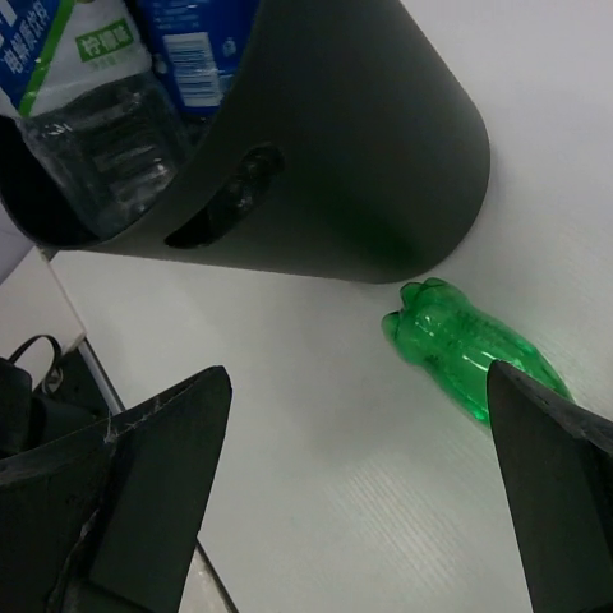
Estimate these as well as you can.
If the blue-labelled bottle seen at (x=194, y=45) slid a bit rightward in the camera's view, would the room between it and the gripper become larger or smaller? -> Smaller
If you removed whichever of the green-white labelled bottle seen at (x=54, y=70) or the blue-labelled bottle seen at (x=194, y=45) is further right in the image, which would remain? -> The green-white labelled bottle
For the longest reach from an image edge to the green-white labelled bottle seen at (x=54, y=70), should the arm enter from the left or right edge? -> Right
